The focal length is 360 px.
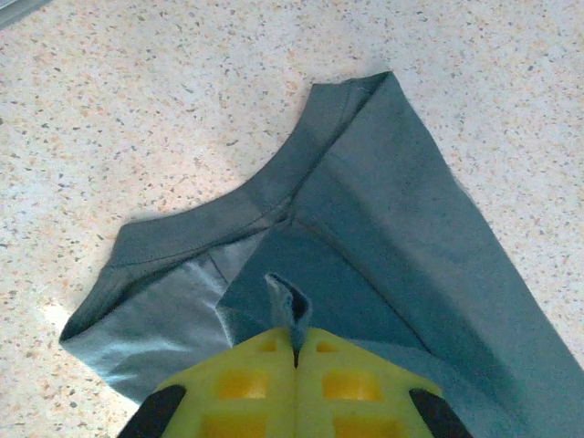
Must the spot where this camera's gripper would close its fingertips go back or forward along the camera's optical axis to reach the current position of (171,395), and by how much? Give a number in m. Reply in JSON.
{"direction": "back", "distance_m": 0.033}

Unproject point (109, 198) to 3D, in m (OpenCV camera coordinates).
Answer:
(-0.110, -0.012, 0.214)

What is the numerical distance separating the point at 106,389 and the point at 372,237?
0.633 feet

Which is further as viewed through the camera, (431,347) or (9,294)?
(431,347)

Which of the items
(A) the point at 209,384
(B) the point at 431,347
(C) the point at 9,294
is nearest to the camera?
(A) the point at 209,384

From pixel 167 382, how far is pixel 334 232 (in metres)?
0.185

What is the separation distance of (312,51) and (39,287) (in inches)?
8.94

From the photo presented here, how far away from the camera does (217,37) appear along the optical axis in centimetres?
23.0

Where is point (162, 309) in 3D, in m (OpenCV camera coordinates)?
(-0.079, 0.056, 0.217)

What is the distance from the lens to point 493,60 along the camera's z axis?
27.1cm

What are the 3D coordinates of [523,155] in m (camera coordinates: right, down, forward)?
(0.180, -0.049, 0.273)

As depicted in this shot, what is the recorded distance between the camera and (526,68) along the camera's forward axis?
10.88 inches

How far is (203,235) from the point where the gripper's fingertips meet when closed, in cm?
14.4

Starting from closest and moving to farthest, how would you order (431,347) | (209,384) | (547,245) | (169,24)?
(209,384)
(169,24)
(431,347)
(547,245)

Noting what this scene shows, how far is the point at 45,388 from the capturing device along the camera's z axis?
204 mm

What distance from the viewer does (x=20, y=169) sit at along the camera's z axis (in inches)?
8.07

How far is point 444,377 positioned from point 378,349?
0.057 m

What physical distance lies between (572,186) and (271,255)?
0.817ft

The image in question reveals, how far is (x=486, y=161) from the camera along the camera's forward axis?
26.7 centimetres

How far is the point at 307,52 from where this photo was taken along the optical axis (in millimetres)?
242

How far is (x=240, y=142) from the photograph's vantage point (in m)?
0.231

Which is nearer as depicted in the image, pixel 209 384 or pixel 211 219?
pixel 209 384

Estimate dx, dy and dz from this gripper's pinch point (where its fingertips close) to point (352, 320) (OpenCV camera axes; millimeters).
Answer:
(39, 34, 143)

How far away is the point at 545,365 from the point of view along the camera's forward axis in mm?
267

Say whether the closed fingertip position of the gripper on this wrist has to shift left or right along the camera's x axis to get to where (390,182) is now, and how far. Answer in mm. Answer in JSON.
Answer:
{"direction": "right", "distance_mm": 68}

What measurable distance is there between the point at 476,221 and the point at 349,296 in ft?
0.373
